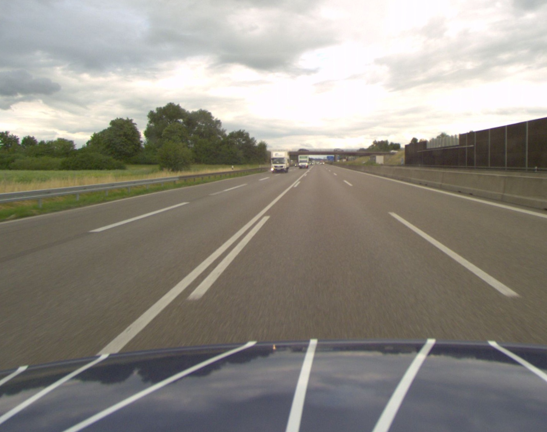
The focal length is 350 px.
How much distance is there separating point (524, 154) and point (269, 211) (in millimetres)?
45213

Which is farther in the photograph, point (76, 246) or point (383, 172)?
point (383, 172)

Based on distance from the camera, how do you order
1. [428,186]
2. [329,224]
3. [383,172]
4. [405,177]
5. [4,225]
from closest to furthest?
[329,224] → [4,225] → [428,186] → [405,177] → [383,172]

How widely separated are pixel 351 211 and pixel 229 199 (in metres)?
6.89

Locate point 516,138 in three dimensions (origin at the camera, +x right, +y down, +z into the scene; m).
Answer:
(33.57, -10.54, 43.28)

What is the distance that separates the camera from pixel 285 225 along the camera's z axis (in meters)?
9.19

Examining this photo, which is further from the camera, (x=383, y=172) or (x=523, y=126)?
(x=523, y=126)

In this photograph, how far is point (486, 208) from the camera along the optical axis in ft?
34.2

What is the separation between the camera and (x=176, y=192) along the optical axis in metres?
21.1

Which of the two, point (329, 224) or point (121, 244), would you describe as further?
point (329, 224)

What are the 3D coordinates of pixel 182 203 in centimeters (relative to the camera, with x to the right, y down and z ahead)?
(-381, -64, 1567)

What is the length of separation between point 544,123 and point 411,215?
4119 centimetres

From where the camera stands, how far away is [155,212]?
12905mm

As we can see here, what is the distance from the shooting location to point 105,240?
339 inches

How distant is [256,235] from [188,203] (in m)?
7.83

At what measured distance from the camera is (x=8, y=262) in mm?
7024

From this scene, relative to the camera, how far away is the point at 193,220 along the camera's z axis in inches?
424

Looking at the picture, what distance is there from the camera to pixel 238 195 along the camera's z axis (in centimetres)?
1807

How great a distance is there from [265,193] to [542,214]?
12854mm

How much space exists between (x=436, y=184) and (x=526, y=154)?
34363 mm

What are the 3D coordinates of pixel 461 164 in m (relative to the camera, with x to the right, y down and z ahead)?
(35.94, -9.62, 61.75)

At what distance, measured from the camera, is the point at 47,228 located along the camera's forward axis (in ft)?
34.7

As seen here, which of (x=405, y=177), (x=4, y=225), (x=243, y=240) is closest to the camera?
(x=243, y=240)
